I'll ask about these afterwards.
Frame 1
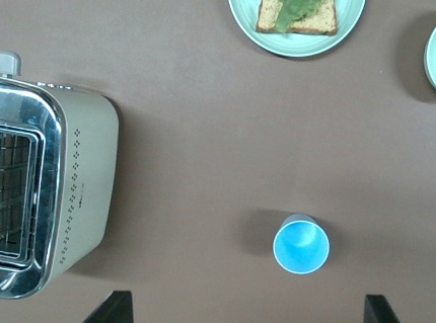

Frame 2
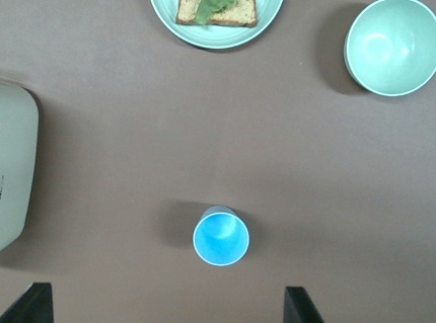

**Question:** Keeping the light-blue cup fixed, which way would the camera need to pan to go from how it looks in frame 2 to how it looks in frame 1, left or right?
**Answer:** Left

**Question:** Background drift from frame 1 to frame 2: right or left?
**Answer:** Left

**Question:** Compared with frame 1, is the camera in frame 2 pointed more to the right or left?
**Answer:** Right

